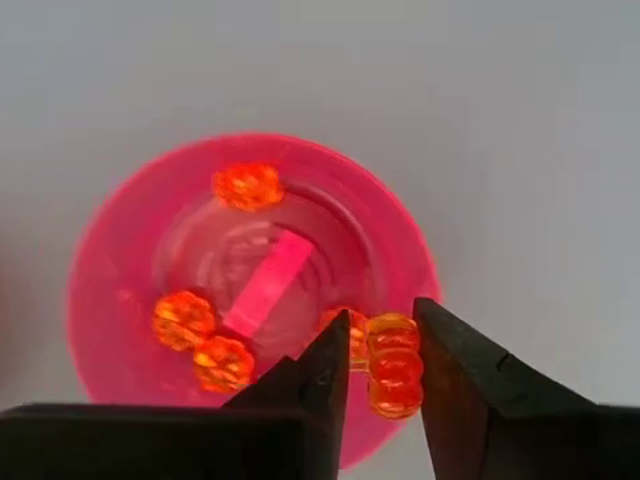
How far off is the pink bowl at column 96, row 286 from whoever took this picture? Give it in m. 0.145 metres
In this picture, how far from the camera is point column 112, row 111? Give it in m. 0.169 metres
distance from point column 119, row 68 to the pink bowl at column 96, row 286? Give it in m. 0.085 metres
Report the depth value at point column 604, row 44. Give it in m. 0.175 metres
Depth-wise, point column 455, row 456 or point column 119, row 68: which comes first? point column 455, row 456
